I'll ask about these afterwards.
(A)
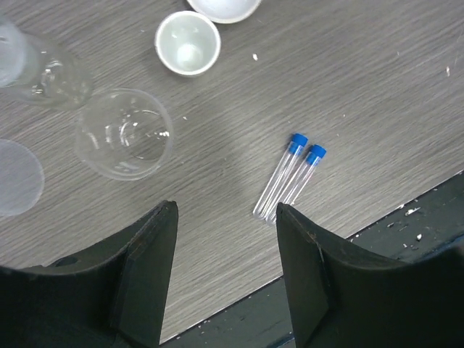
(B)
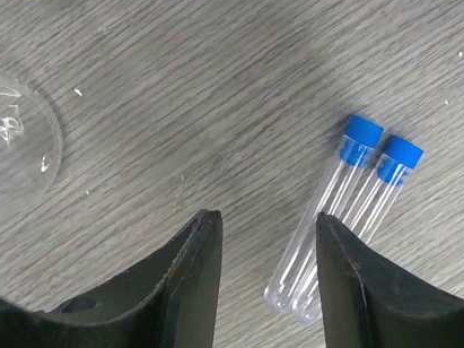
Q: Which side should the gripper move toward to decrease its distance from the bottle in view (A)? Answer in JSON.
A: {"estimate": "left"}
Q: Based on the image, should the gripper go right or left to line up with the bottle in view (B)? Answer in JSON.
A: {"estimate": "right"}
